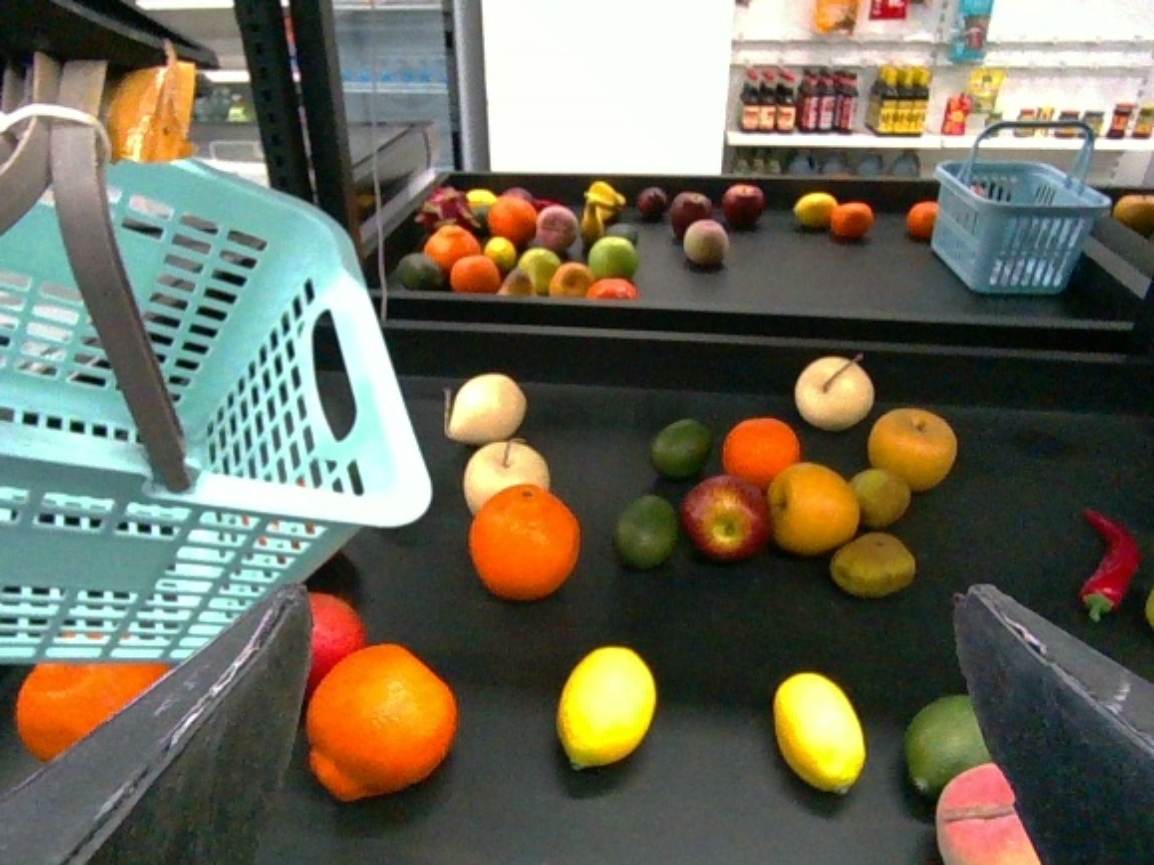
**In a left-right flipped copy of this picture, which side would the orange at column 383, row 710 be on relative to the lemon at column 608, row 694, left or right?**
right

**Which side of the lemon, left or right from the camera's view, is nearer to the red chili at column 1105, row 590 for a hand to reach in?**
right

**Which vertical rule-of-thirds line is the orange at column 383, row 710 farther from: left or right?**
right

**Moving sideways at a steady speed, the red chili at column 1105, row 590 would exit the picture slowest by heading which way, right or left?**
left

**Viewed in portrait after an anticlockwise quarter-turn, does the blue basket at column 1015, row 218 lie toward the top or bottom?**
top

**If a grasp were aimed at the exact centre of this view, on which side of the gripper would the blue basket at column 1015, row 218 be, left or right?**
right

